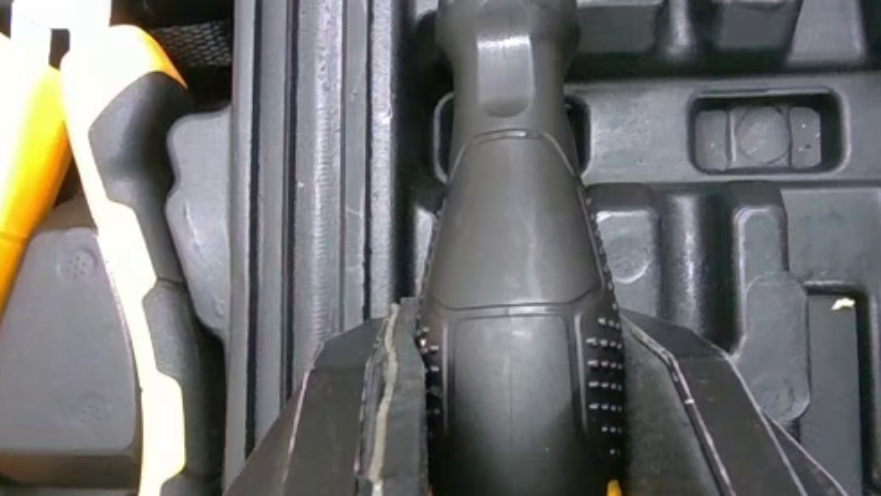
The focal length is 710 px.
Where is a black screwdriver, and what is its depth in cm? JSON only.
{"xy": [520, 326], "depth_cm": 7.9}
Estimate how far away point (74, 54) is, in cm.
11.5
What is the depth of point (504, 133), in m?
0.088
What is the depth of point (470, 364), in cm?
7.9
